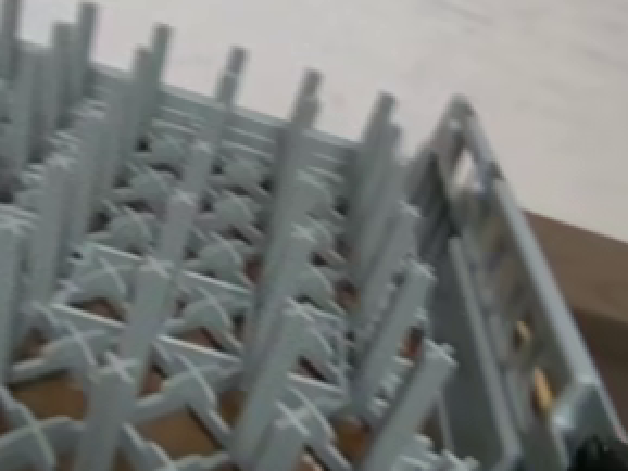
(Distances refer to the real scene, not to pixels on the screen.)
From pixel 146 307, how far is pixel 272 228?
19.4cm

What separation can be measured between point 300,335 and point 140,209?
0.660 ft

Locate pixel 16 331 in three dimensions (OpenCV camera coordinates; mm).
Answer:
(-126, 41, 286)

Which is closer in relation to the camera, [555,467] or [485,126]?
[555,467]

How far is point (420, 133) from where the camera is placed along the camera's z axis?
2.016ft

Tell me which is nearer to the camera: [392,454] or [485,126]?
[392,454]

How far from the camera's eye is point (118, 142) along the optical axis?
45.5cm

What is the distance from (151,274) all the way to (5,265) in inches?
2.14

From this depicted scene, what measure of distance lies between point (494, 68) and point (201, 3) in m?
0.242

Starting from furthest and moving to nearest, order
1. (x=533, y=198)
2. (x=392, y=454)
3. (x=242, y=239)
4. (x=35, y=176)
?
1. (x=533, y=198)
2. (x=242, y=239)
3. (x=35, y=176)
4. (x=392, y=454)

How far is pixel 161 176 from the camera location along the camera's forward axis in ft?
1.476

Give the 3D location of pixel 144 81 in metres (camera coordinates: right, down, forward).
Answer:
(-0.123, -0.112, 0.499)

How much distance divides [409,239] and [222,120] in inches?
7.62

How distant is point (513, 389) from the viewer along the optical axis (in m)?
0.306

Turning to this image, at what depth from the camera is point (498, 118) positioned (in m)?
0.605

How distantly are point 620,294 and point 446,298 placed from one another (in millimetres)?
230

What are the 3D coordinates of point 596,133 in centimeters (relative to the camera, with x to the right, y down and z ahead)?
(22.9, -8.4, 60.9)

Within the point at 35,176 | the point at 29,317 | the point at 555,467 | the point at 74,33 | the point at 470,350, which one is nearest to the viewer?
the point at 555,467

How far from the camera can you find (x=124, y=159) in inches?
17.87

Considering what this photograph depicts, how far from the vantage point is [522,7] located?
1.845 ft

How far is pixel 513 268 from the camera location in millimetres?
344

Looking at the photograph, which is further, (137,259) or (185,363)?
(137,259)

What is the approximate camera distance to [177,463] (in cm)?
26.6
